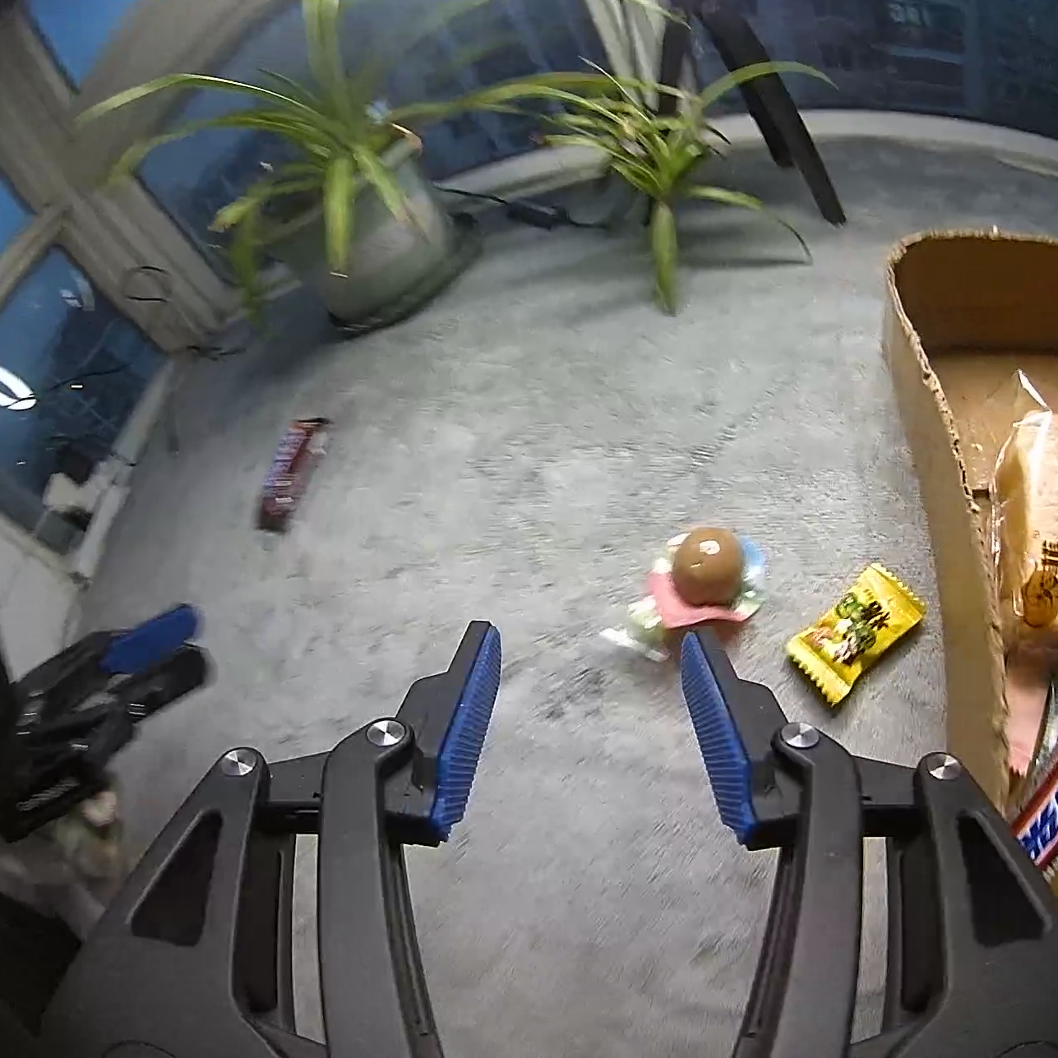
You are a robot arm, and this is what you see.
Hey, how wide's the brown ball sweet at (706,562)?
2.5 centimeters.
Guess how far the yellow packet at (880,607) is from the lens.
14.9 centimeters.
